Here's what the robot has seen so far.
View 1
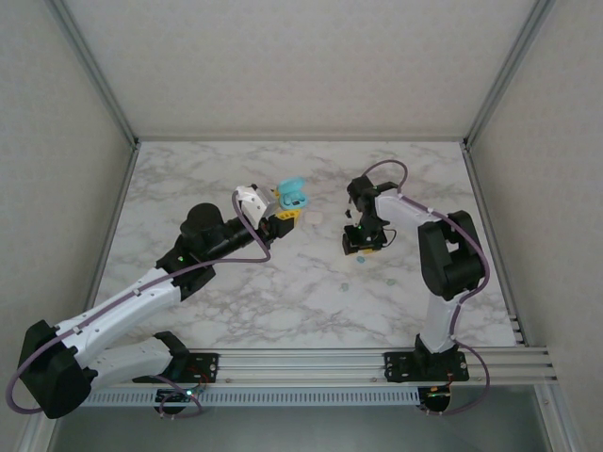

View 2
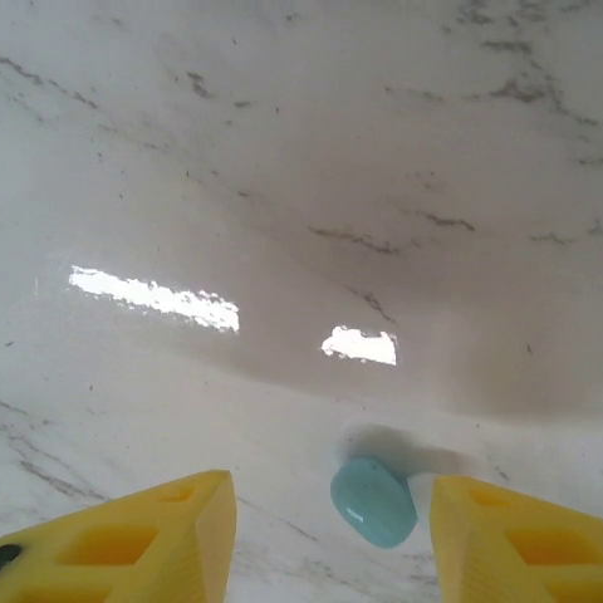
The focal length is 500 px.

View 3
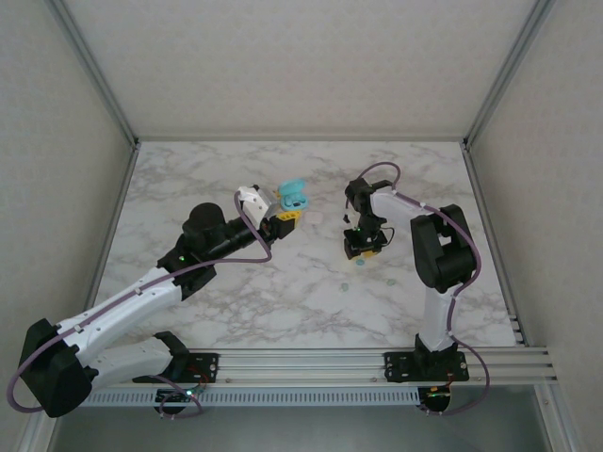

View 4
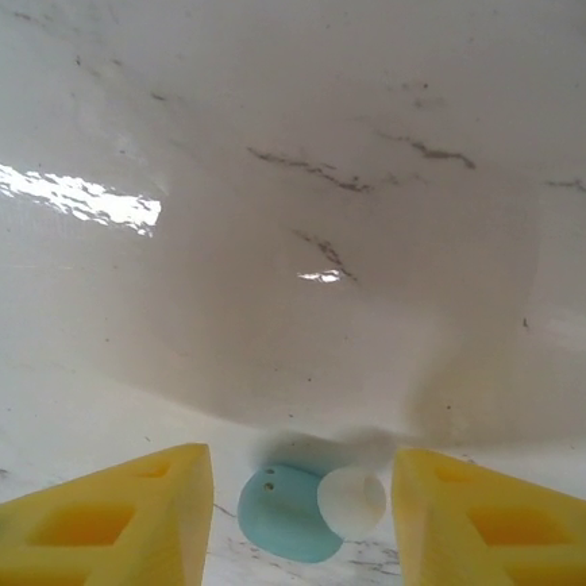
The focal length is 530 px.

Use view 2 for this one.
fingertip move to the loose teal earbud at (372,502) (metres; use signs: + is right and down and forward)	+0.009, +0.014, +0.011
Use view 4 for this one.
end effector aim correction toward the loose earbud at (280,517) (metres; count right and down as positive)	-0.004, +0.009
